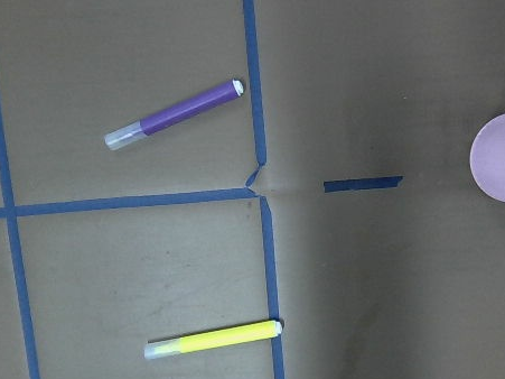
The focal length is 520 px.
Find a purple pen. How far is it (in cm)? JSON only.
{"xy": [172, 114], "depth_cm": 46.8}
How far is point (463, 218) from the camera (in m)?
0.49
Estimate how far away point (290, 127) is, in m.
0.48
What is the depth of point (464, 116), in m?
0.48
